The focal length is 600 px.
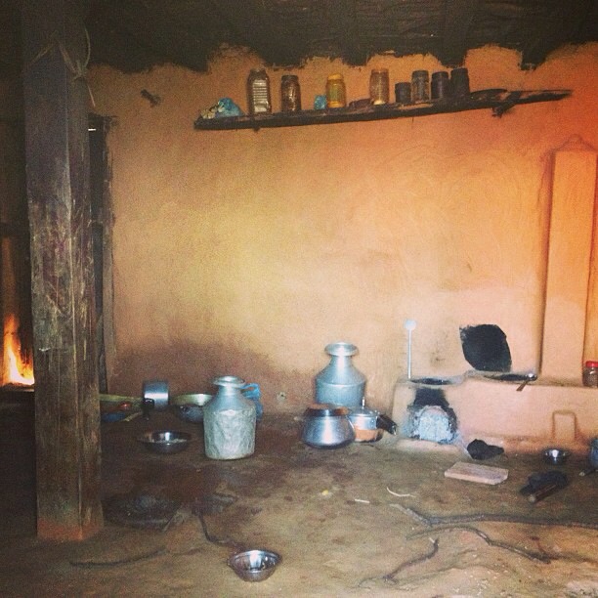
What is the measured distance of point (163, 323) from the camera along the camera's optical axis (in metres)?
6.41

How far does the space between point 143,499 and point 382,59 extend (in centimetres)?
439

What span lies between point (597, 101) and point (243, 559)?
15.4 ft

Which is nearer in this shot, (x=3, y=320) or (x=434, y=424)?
(x=434, y=424)

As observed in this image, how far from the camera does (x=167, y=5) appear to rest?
14.8ft

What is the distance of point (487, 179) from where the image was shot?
5.52m

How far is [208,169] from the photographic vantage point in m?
6.18

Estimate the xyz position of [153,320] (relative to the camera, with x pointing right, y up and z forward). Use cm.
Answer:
(-156, -24, 643)

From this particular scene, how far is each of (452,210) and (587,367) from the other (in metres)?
1.83

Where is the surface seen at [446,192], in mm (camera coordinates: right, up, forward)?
(1384, 998, 5629)

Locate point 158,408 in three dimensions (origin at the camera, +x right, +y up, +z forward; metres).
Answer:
(-1.45, -1.13, 6.16)

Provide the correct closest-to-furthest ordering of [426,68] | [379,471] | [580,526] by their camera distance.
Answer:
[580,526] < [379,471] < [426,68]

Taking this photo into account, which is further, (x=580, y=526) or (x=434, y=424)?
(x=434, y=424)

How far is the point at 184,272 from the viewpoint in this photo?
20.8 feet

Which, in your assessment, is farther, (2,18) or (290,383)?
(290,383)

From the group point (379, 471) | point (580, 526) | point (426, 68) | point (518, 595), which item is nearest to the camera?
point (518, 595)

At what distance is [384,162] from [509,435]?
2.74 m

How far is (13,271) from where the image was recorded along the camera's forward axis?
6590 mm

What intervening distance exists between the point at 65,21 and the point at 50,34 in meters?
0.11

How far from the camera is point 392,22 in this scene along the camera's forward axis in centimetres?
493

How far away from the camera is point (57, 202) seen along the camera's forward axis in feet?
10.7

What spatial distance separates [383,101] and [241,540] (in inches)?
157

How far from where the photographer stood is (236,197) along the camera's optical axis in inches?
242
